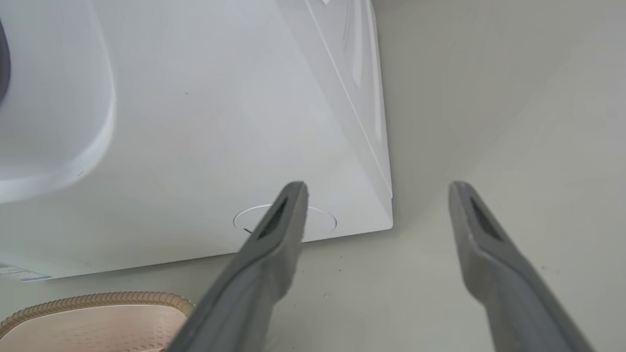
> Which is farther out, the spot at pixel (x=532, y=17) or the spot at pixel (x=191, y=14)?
The spot at pixel (x=532, y=17)
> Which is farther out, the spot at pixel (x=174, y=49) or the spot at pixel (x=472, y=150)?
The spot at pixel (x=472, y=150)
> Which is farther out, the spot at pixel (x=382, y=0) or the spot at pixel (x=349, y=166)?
The spot at pixel (x=382, y=0)
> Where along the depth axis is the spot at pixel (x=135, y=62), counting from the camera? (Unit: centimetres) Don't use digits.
Twenty-three centimetres
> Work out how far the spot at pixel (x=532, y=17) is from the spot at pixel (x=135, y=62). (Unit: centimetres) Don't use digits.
Sixty-one centimetres
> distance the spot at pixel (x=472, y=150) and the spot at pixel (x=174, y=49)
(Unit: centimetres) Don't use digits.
Forty centimetres
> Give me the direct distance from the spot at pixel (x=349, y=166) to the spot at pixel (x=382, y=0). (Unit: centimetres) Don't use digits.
Fifty-seven centimetres
